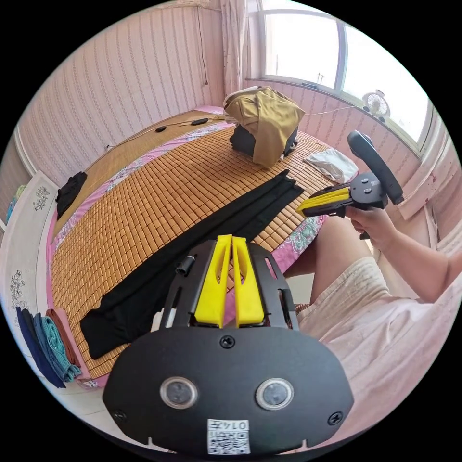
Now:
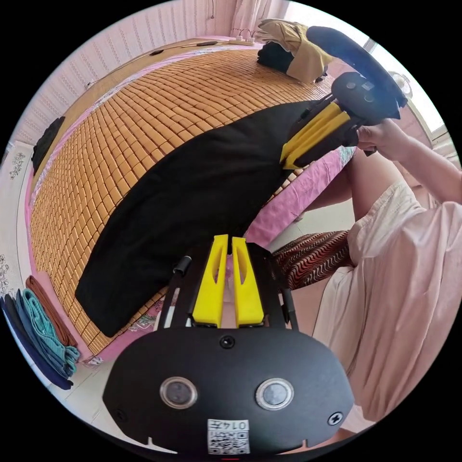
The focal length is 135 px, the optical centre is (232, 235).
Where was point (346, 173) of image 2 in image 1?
[313, 250]
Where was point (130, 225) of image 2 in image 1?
[129, 308]
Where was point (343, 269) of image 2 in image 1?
hidden
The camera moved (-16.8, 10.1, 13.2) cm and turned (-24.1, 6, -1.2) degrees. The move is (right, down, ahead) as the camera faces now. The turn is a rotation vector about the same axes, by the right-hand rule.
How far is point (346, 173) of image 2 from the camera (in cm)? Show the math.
Same point in image 1: (313, 250)
Lens distortion: too large to triangulate
Estimated depth ~ 36.8 cm
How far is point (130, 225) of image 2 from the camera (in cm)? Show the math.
Same point in image 1: (129, 308)
Lens distortion: too large to triangulate
Estimated depth ~ 21.0 cm
